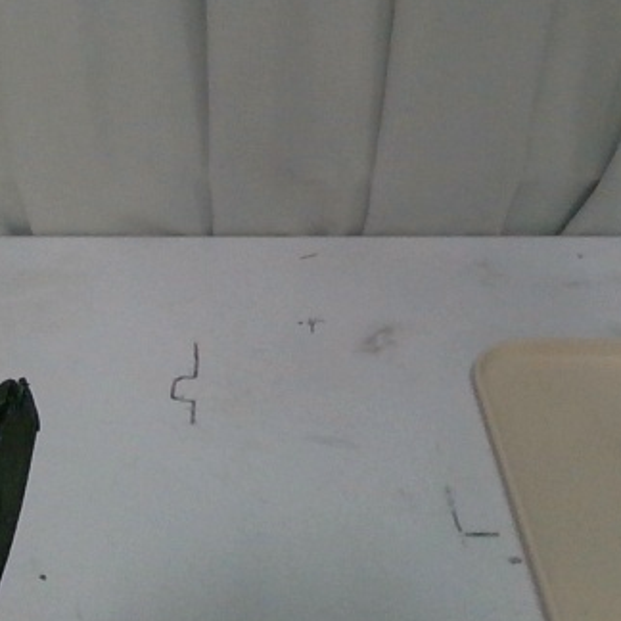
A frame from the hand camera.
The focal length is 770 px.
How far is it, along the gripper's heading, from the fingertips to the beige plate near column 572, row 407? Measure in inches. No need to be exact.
I'd say 10 in.
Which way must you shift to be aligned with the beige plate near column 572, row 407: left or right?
Easy: right.
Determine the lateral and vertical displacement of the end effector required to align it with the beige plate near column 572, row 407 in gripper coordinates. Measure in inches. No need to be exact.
The gripper should go 7 in to the right and 10 in down.
